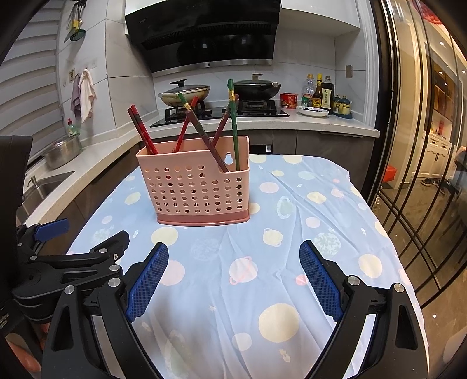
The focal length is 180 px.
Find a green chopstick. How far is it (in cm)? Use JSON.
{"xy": [232, 105], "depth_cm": 26.6}
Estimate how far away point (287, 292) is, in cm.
21.4
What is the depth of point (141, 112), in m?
1.021
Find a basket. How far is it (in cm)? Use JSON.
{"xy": [190, 192], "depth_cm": 29.5}
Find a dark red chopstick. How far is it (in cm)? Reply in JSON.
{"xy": [182, 134], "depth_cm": 29.6}
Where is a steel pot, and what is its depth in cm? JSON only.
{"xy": [169, 98], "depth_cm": 88.0}
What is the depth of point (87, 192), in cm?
47.6
